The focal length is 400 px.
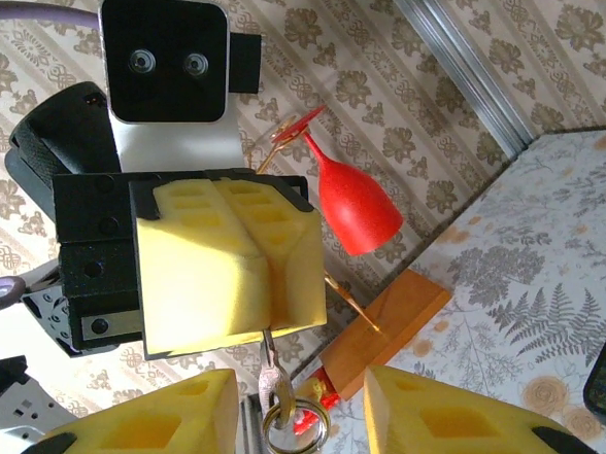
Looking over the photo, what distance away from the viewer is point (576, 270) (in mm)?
454

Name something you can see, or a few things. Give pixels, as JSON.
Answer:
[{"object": "small key", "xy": [285, 399]}]

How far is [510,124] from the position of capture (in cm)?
77.6

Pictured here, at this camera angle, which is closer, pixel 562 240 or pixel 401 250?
pixel 562 240

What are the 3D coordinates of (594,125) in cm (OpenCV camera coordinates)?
(46.2, -16.2, 64.2)

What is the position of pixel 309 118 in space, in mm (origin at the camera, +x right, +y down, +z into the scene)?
(7, -121, 453)

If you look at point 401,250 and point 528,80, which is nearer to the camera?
point 528,80

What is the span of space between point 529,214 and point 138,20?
598 mm

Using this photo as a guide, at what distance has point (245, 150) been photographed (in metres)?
0.718

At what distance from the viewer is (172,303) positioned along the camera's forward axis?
0.095 meters

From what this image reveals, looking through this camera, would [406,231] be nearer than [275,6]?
No

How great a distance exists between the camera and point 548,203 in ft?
1.895

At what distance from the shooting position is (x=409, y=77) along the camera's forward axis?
75.6cm

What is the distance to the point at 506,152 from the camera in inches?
31.92

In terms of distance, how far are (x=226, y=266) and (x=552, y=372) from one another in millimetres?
415

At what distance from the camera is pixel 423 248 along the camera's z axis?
813 millimetres

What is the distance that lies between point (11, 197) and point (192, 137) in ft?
2.163

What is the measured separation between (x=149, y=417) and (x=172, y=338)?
2.7 centimetres
